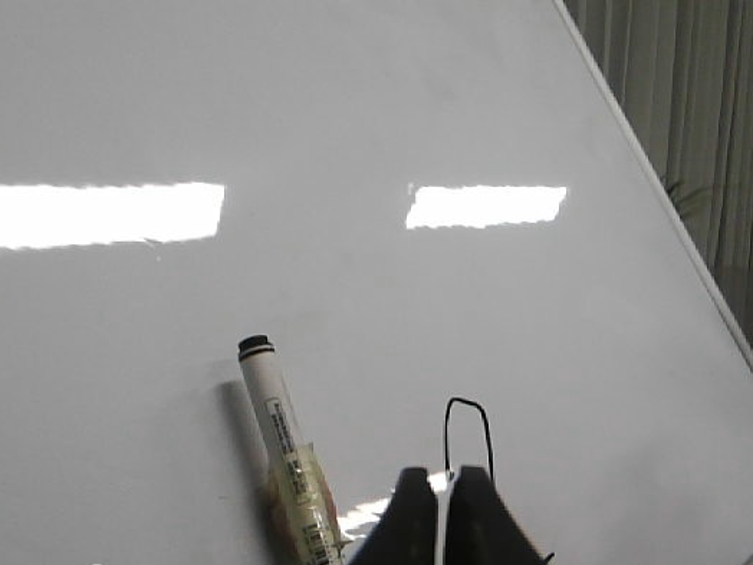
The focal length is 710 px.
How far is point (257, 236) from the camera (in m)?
0.35
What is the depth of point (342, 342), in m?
0.35
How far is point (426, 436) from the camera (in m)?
0.36
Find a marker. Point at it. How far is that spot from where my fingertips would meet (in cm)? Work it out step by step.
Where the fingertips would meet: at (441, 517), depth ≈ 11.6 cm
Marker: at (293, 466), depth ≈ 28.0 cm
Forward = object depth - fingertip depth = 28.0 - 11.6 = 16.4 cm
Right of the fingertips ≈ -5.9 cm
Down from the fingertips ≈ 2.6 cm
Total distance = sqrt(forward^2 + right^2 + down^2) = sqrt(16.4^2 + (-5.9)^2 + 2.6^2) = 17.6 cm
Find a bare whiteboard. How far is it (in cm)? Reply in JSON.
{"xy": [408, 190], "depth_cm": 44.3}
